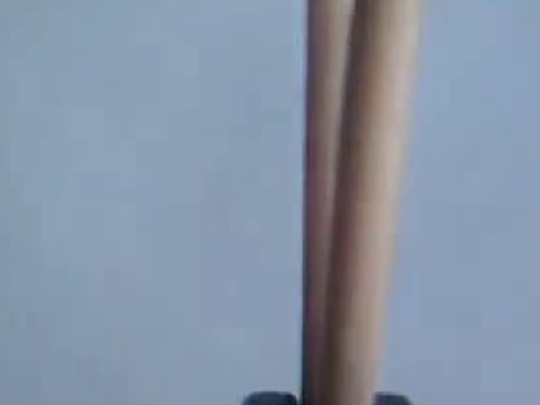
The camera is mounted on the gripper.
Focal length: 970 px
pixel [128, 404] depth from viewpoint	50.8 cm
range pixel [128, 404] to pixel [432, 248]	18.5 cm
viewer distance to pixel [236, 360]	47.9 cm
